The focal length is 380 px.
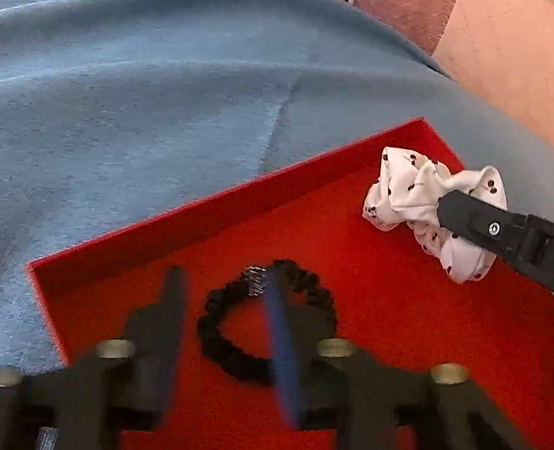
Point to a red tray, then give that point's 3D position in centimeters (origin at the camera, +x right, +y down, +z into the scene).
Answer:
[412,351], at (7.1, 6.6, 17.9)

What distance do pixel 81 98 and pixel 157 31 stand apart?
87mm

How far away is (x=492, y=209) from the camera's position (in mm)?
147

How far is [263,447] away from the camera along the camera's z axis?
13.5 cm

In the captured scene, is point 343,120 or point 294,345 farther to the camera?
point 343,120

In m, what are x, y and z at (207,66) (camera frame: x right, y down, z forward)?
(-0.043, -0.100, 0.218)

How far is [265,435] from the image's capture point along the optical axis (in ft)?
0.452

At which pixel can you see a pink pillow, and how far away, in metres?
[534, 58], 0.366 metres

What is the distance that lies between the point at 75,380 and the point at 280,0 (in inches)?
12.73

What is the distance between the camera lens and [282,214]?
0.190m

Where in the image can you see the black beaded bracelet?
(260, 324)

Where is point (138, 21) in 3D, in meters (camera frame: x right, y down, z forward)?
(-0.093, -0.139, 0.217)

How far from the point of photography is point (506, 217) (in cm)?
14.1

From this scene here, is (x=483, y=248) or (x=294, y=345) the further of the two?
(x=483, y=248)

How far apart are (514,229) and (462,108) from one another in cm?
26.3

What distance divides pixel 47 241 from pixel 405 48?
15.09 inches

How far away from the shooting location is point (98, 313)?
0.135 metres

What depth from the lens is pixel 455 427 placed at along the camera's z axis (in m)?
0.061

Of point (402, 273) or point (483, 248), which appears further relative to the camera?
point (402, 273)

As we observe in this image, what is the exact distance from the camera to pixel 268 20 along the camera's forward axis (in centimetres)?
28.0

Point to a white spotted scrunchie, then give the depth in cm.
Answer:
(405, 187), 18.0 cm
